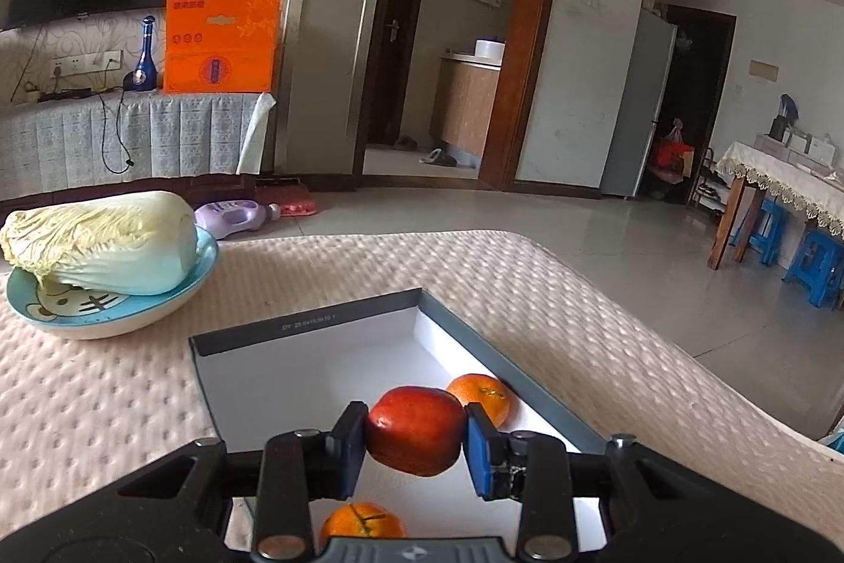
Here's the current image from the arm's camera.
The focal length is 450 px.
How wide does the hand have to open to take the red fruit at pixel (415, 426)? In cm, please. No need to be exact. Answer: 3 centimetres or so.
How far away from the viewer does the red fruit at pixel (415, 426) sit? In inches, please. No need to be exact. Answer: 5 inches from the camera.
